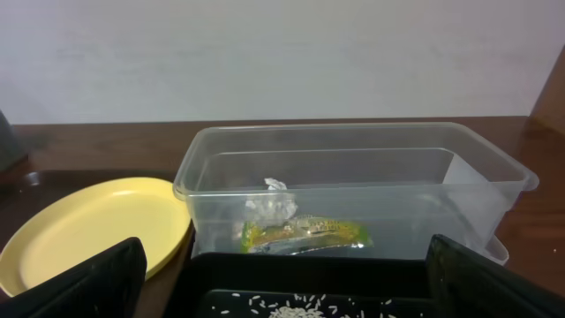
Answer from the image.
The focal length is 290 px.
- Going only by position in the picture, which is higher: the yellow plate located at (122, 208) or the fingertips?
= the yellow plate located at (122, 208)
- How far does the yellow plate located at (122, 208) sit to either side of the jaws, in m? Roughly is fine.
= left by 0.20
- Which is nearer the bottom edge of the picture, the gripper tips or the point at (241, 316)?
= the point at (241, 316)
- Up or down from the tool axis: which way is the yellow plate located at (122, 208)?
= down
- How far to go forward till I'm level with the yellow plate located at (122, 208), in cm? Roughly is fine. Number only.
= 23
